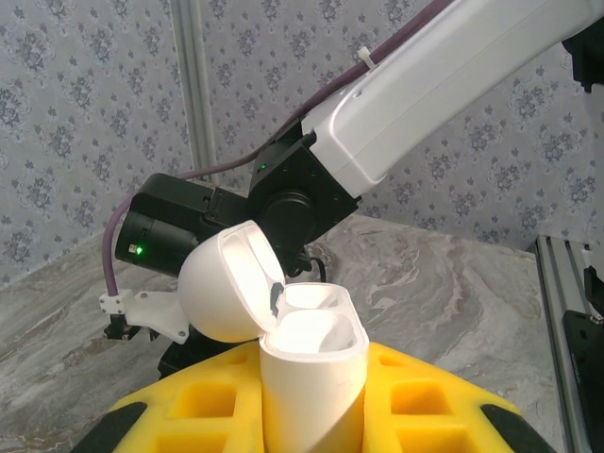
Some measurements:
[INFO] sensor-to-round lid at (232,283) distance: 6.3 cm
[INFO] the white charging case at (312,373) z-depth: 6.3 cm
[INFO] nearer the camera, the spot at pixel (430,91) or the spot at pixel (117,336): The spot at pixel (430,91)
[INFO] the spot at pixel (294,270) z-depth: 27.8 cm
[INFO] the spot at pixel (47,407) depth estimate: 37.0 cm
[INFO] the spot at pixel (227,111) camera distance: 82.3 cm
